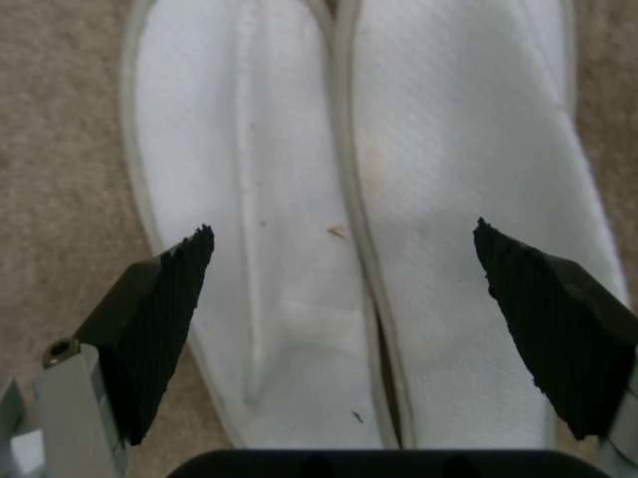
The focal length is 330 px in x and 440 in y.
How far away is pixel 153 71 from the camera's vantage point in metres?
0.138

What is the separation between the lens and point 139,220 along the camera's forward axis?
6.64 inches

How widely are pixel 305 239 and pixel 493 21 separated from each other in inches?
3.82

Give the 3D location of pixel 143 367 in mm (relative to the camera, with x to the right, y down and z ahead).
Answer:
(-42, 23, 78)

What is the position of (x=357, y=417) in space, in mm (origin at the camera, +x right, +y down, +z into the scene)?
(21, 74, 177)

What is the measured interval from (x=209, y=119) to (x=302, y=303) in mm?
77

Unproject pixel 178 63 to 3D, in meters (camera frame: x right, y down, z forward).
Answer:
(-0.059, -0.055, 0.135)

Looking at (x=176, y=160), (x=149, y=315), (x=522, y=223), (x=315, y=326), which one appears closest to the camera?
(x=149, y=315)

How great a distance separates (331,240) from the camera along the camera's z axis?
0.157 metres

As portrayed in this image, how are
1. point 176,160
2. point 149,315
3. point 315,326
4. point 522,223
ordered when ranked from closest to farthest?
point 149,315
point 522,223
point 176,160
point 315,326

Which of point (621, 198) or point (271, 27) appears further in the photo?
point (621, 198)

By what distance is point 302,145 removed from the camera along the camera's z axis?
140mm

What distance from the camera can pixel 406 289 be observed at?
15.4 centimetres

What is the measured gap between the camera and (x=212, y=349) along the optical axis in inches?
6.57

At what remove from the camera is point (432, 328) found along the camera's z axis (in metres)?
0.158

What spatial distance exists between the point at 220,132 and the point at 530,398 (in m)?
0.182

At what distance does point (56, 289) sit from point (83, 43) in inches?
3.81

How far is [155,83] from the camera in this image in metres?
0.138

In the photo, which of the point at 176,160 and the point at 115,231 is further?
the point at 115,231

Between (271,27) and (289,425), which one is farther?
(289,425)

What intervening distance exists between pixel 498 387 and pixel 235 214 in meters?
0.147

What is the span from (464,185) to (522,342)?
54 mm

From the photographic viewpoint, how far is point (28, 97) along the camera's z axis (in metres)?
0.160
